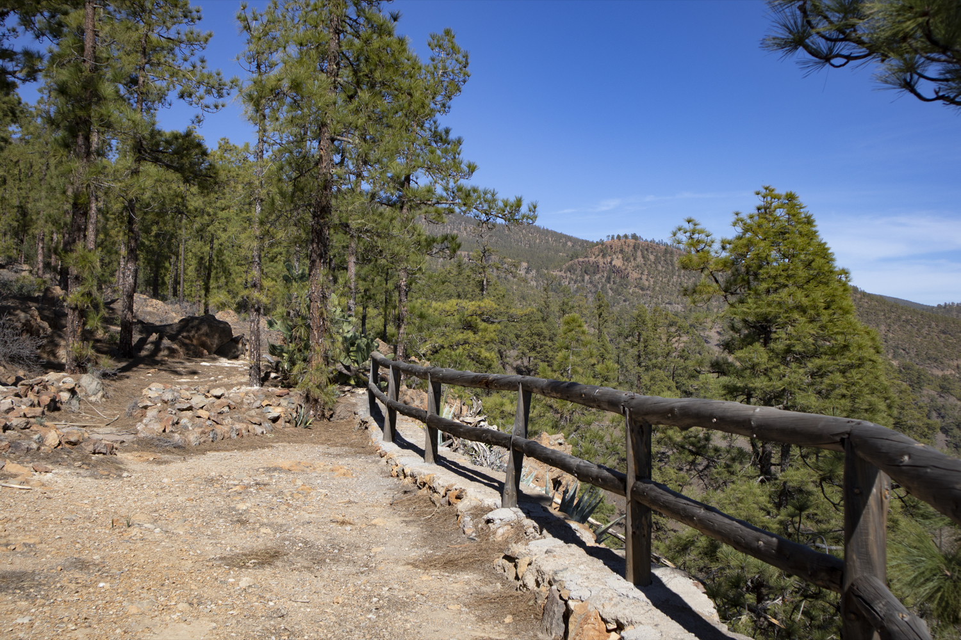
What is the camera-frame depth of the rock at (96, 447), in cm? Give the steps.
Opposite edges: (78, 446), (113, 447)
True span across the line of sight ~ 37.8 cm
Span in the image = sqrt((113 - 78)**2 + (447 - 446)**2) = 35 px
Focal length ~ 530 px
Depth = focal length * true span / span in the image = 530 * 37.8 / 35 = 572.4 cm
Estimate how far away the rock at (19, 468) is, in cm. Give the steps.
Opposite edges: (4, 466), (32, 473)
True span across the line of sight ~ 25.2 cm
Span in the image = sqrt((32 - 4)**2 + (473 - 466)**2) = 29 px
Depth = focal length * true span / span in the image = 530 * 25.2 / 29 = 460.6 cm
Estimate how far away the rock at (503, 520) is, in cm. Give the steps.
Opposite edges: (484, 524), (520, 509)
True span across the line of sight ~ 29.5 cm
Span in the image = sqrt((520 - 484)**2 + (524 - 509)**2) = 39 px
Depth = focal length * true span / span in the image = 530 * 29.5 / 39 = 400.9 cm
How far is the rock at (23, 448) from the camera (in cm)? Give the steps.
Opposite edges: (9, 447), (38, 447)
True span across the line of sight ~ 27.7 cm
Span in the image = 38 - 9 = 29 px
Depth = focal length * true span / span in the image = 530 * 27.7 / 29 = 506.2 cm
